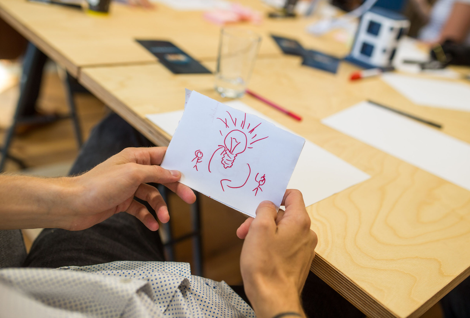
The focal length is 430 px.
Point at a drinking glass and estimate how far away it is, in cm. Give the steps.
Pixel: (236, 61)
Endpoints: (227, 97), (242, 29)
Apparent size = √((242 - 227)² + (97 - 29)²) = 70 px
True size ≈ 11.3 cm
Distance = focal length · true size / apparent size = 430 · 11.3 / 70 = 69.4 cm
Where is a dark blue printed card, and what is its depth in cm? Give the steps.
Pixel: (173, 57)
Endpoints: (137, 39), (210, 72)
Apparent size = √((210 - 137)² + (72 - 39)²) = 80 px
True size ≈ 14.7 cm
Distance = focal length · true size / apparent size = 430 · 14.7 / 80 = 79.0 cm
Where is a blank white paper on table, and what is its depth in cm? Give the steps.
Pixel: (308, 166)
Endpoints: (146, 115), (357, 183)
Apparent size = √((357 - 146)² + (183 - 115)²) = 222 px
True size ≈ 29.1 cm
Distance = focal length · true size / apparent size = 430 · 29.1 / 222 = 56.4 cm
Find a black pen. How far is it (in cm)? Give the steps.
Pixel: (407, 115)
Endpoints: (368, 101), (441, 127)
Apparent size = √((441 - 368)² + (127 - 101)²) = 77 px
True size ≈ 13.6 cm
Distance = focal length · true size / apparent size = 430 · 13.6 / 77 = 75.9 cm
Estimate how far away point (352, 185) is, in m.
0.552
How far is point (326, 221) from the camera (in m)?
0.490
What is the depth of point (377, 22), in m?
0.950
